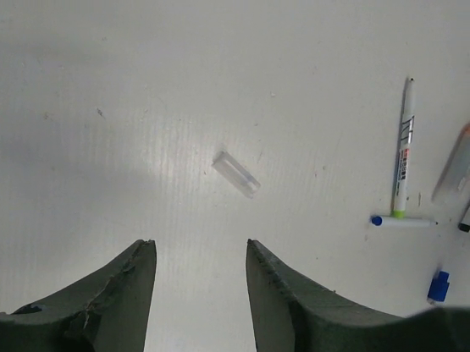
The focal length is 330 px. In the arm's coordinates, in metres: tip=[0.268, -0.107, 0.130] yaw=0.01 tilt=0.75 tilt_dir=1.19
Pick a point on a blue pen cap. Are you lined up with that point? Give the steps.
Blue pen cap: pixel (439, 285)
Going straight down, the gripper lands at: (151, 202)
Error right in the image ≈ 0.318 m
Error up in the image ≈ -0.109 m
Image right, in the arm's axes = (cos(yaw), sin(yaw)) = (cos(0.01), sin(0.01)) = (1.000, 0.010)
Image up, in the arm's axes = (-sin(yaw), cos(yaw)) = (-0.010, 1.000)
Move = error right × image right + error up × image up = 0.318 × (1.000, 0.010) + (-0.109) × (-0.010, 1.000) = (0.319, -0.106) m
Goal = tip + move = (0.268, -0.107) + (0.319, -0.106) = (0.587, -0.213) m
Length of the move = √(0.319² + (-0.106)²) = 0.336 m
Lined up (within 0.02 m)? 0.336 ≥ 0.02, so no
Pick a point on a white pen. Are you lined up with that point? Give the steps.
White pen: pixel (406, 126)
Going straight down, the gripper lands at: (151, 202)
Error right in the image ≈ 0.240 m
Error up in the image ≈ 0.062 m
Image right, in the arm's axes = (cos(yaw), sin(yaw)) = (cos(0.01), sin(0.01)) = (1.000, 0.010)
Image up, in the arm's axes = (-sin(yaw), cos(yaw)) = (-0.010, 1.000)
Move = error right × image right + error up × image up = 0.240 × (1.000, 0.010) + 0.062 × (-0.010, 1.000) = (0.239, 0.064) m
Goal = tip + move = (0.268, -0.107) + (0.239, 0.064) = (0.507, -0.043) m
Length of the move = √(0.239² + 0.064²) = 0.247 m
Lined up (within 0.02 m)? 0.247 ≥ 0.02, so no
